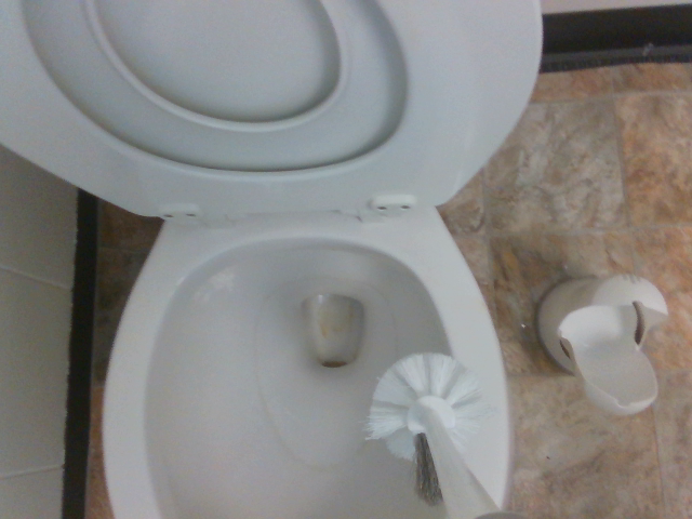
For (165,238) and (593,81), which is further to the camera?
(593,81)

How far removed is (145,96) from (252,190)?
12.8 centimetres

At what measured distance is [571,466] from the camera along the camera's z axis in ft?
2.916

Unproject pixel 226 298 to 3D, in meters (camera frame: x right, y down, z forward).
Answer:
(-0.127, 0.043, 0.706)

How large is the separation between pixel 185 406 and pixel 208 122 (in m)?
0.329

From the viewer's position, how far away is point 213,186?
522mm

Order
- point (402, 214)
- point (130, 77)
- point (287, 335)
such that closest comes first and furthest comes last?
point (130, 77) → point (402, 214) → point (287, 335)

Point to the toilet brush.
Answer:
(430, 401)

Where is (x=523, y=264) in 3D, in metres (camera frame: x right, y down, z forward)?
(0.256, 0.007, 0.940)

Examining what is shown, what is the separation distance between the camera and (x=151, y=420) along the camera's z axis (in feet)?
2.007

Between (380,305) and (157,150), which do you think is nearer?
(157,150)

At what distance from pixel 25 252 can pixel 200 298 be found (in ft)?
1.114

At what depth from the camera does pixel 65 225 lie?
0.969 m

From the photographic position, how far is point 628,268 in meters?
0.931

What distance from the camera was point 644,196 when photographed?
0.946 metres

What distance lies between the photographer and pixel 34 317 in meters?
0.878

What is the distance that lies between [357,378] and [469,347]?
25.5cm

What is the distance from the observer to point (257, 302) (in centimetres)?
76.1
